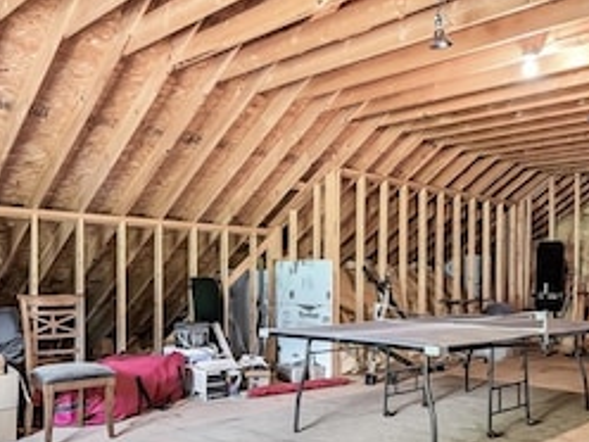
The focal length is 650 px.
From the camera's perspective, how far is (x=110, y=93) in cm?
555

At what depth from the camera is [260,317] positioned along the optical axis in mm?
7646

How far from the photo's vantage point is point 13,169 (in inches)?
228

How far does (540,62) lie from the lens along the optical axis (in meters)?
5.34

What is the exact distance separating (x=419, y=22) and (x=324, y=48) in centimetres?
97

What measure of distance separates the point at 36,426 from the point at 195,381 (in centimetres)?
144

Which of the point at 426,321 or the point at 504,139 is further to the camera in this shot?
the point at 504,139

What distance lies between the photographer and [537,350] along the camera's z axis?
930 centimetres

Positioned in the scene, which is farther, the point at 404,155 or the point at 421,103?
the point at 404,155

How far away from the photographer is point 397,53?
17.9 ft

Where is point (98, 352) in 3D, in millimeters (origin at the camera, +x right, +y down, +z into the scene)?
(-2231, 1561, 7759)

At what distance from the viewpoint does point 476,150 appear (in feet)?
27.5

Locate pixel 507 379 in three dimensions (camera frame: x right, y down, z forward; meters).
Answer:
(2.34, 1.73, 6.80)

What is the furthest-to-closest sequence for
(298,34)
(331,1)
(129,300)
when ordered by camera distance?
(129,300) → (298,34) → (331,1)

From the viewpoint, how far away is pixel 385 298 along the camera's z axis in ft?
23.2

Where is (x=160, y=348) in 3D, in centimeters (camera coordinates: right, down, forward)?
(-137, 135, 693)

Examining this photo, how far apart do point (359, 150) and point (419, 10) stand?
10.1ft

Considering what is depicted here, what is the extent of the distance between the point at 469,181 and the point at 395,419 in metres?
4.98

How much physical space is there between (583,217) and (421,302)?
11.3 ft

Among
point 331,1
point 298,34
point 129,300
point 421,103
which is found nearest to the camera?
point 331,1

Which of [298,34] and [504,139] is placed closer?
[298,34]

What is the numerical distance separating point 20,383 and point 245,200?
3.15 metres

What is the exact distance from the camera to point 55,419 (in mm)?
4995
